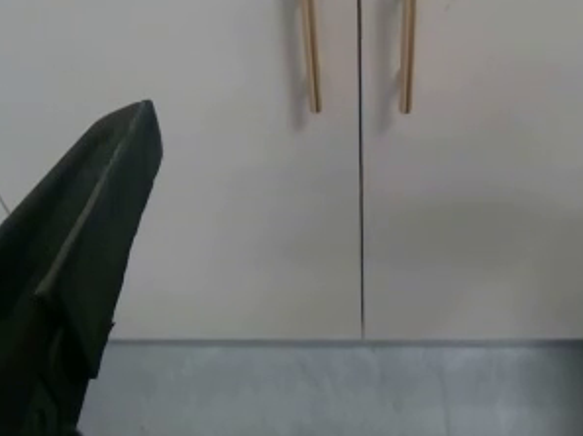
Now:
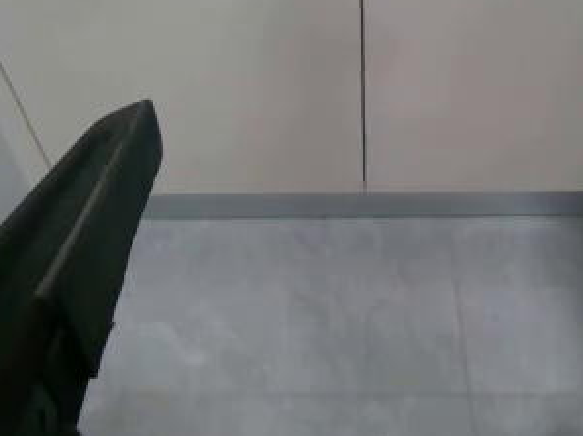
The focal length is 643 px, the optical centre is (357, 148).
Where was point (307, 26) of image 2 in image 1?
[309, 222]
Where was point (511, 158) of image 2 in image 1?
[497, 310]
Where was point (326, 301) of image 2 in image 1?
[326, 432]
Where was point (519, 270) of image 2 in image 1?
[504, 399]
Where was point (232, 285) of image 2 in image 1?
[239, 414]
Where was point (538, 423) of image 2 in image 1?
out of view
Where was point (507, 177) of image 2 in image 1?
[493, 324]
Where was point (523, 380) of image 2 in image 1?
out of view
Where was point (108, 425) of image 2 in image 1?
out of view
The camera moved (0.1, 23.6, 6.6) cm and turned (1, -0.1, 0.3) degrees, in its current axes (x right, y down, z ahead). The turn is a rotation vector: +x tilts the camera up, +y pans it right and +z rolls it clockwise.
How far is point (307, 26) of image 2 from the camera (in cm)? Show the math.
Match in image 1: (309, 222)
Lens distortion: small
With the camera's turn undone = (309, 222) rotated by (-1, 0.1, -0.3) degrees = (310, 234)
Parallax in y = 234 - 26 = 208 px
Pixels from centre = 234 - 148 = 86 px
Depth = (focal length * move down - pixels from centre * move ahead) / parallax = (643 * 23.6 - 86 * 6.6) / 208 = (15174.8 - 567.6) / 208 = 14607.2 / 208 = 70.2 cm
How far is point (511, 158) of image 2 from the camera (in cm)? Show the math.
Match in image 1: (497, 310)
Lens distortion: small
With the camera's turn undone = (497, 310) rotated by (-1, 0.1, -0.3) degrees = (500, 321)
Parallax in y = 321 - 158 = 163 px
Pixels from centre = 321 - 148 = 173 px
Depth = (focal length * move down - pixels from centre * move ahead) / parallax = (643 * 23.6 - 173 * 6.6) / 163 = (15174.8 - 1141.8) / 163 = 14033 / 163 = 86.1 cm
